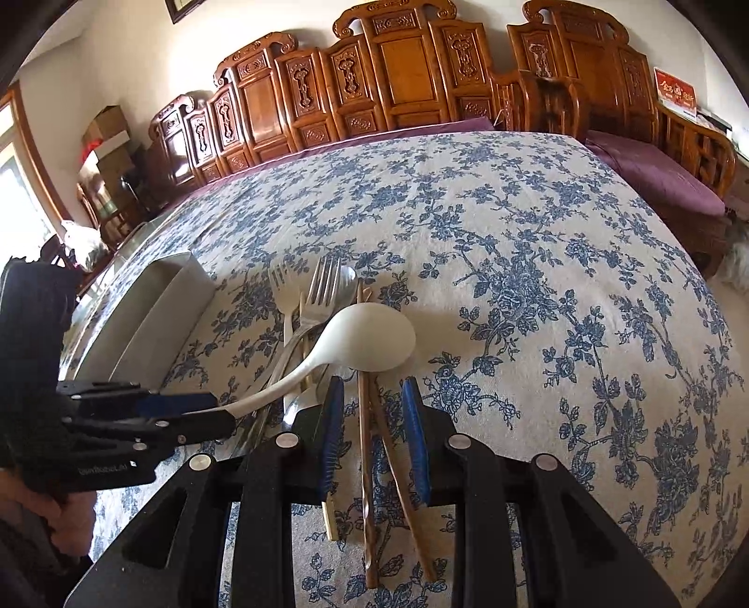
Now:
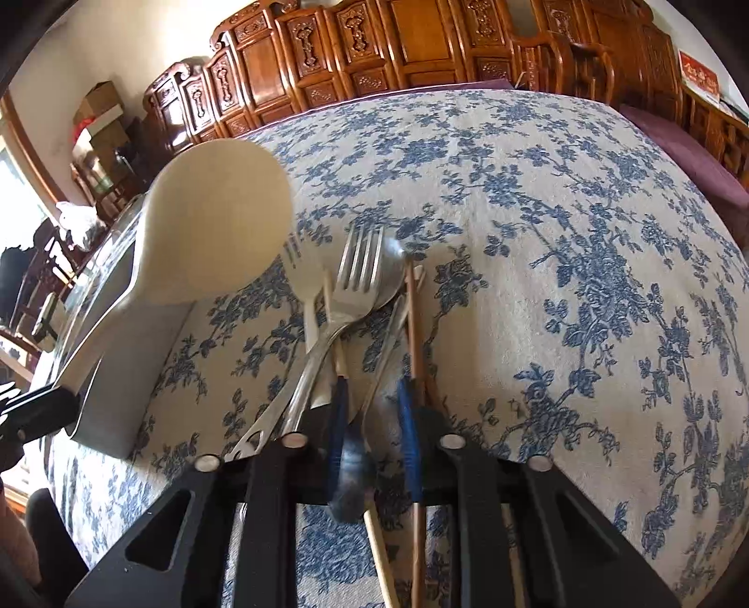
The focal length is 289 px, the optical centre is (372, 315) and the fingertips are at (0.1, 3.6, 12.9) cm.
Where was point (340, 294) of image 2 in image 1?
[308, 307]
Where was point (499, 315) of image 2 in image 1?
[422, 320]
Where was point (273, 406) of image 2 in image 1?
[254, 386]
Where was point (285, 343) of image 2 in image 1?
[269, 343]
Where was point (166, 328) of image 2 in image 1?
[177, 334]
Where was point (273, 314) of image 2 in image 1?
[261, 324]
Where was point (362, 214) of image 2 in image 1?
[332, 250]
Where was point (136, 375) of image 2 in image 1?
[148, 372]
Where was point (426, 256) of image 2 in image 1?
[375, 280]
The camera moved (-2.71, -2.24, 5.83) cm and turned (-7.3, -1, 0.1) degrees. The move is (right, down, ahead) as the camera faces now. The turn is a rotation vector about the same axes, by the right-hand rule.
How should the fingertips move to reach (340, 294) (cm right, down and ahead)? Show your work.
In image 1: (308, 307)
Lens distortion: small
Corrected for the turn = (308, 307) rotated by (7.3, 1, -0.1) degrees = (313, 270)
Parallax in x = 313 − 340 = -27 px
Pixels from centre = 313 − 372 = -59 px
Depth = (focal length × move right − pixels from centre × move ahead) / parallax = (289 × (-2.71) − (-59) × 5.83) / (-27) = (-783.19 − (-343.97)) / (-27) = -439.22 / (-27) = 16.3 cm
Right of the camera = (x − centre x) × depth / focal length = (340 − 372) × 16.3 / 289 = -1.8 cm
Down from the camera = (y − centre y) × depth / focal length = (294 − 315) × 16.3 / 289 = -1.2 cm
Offset = (right, down, depth) − fingertips = (-1.8, -1.2, 16.3) − (0.1, 3.6, 12.9) = (-1.9, -4.8, 3.4) cm
Between the fingers? no
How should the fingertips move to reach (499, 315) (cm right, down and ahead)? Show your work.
In image 1: (422, 320)
Lens distortion: too large to triangulate
Depth ≈ 13.8 cm
Right of the camera ≈ 6.5 cm
Down from the camera ≈ 0.0 cm
Offset = (right, down, depth) − fingertips = (6.5, 0.0, 13.8) − (0.1, 3.6, 12.9) = (6.4, -3.6, 0.9) cm
Between the fingers? no
